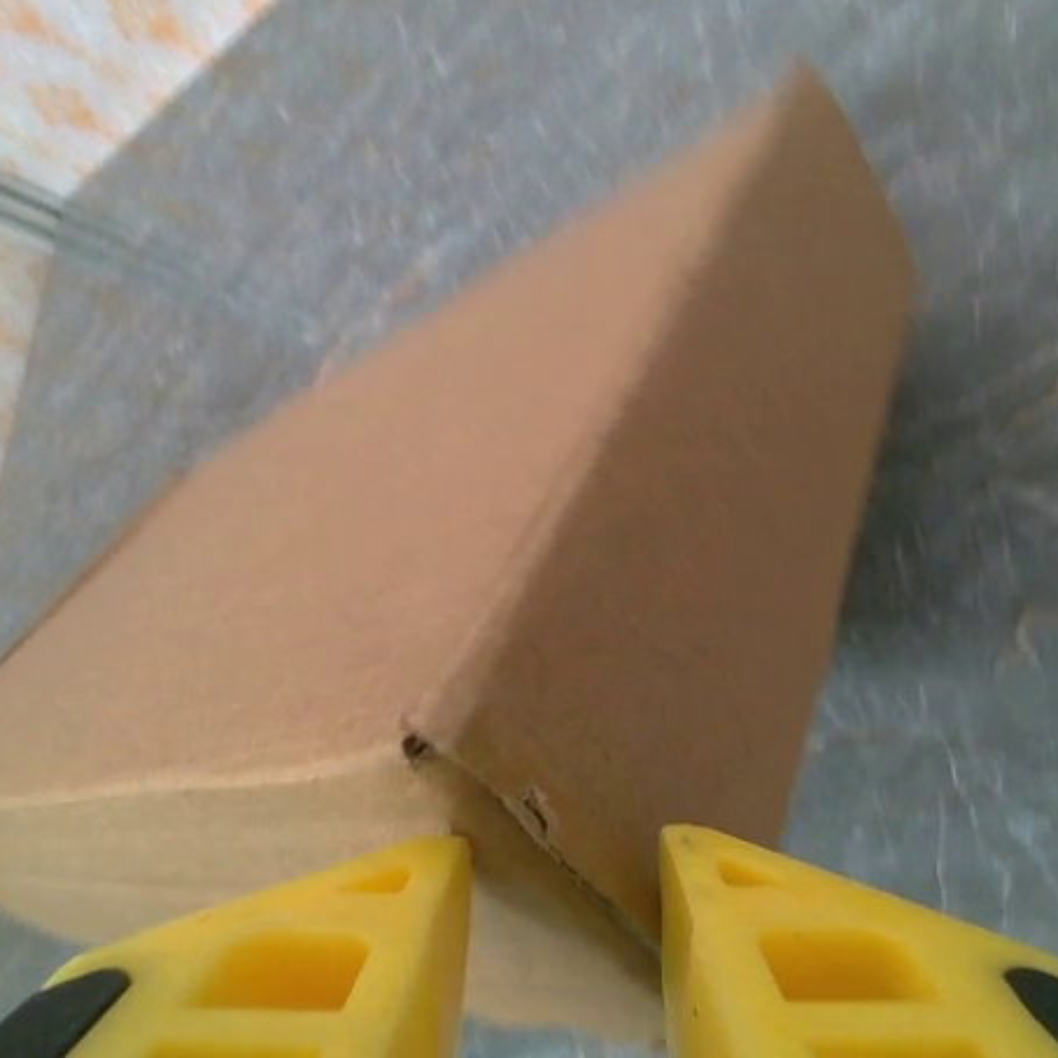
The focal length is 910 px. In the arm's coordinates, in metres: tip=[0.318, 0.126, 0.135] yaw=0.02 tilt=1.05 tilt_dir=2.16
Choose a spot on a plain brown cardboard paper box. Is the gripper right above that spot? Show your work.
Plain brown cardboard paper box: at (516, 572)
Where the gripper would land: (563, 871)
Offset right in the image ≈ 0.002 m
Offset up in the image ≈ 0.030 m
Image right, in the arm's axes = (cos(yaw), sin(yaw)) = (cos(0.02), sin(0.02)) = (1.000, 0.020)
Image up, in the arm's axes = (-sin(yaw), cos(yaw)) = (-0.020, 1.000)
Move = offset right * image right + offset up * image up = 0.002 * (1.000, 0.020) + 0.030 * (-0.020, 1.000) = (0.001, 0.030) m
Goal = tip + move = (0.318, 0.126) + (0.001, 0.030) = (0.319, 0.156) m
Distance to move = sqrt(0.001^2 + 0.030^2) = 0.030 m
Lined up (within 0.02 m)? 0.030 >= 0.02, so no
